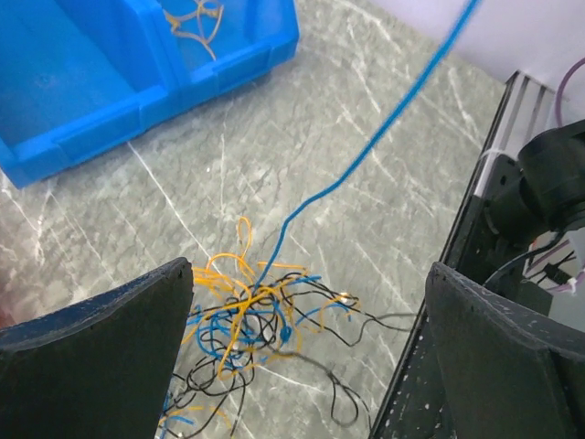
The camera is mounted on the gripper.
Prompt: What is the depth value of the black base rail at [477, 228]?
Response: About 0.423 m.

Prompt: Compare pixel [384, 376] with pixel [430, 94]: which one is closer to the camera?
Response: Pixel [384, 376].

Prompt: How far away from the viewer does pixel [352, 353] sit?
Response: About 0.348 m.

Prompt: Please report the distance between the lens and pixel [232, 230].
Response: About 0.378 m.

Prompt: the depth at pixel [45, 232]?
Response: About 0.344 m.

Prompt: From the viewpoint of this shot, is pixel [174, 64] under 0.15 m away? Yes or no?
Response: No.

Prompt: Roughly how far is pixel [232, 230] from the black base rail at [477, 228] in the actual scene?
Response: About 0.266 m.

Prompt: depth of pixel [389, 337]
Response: About 0.360 m.

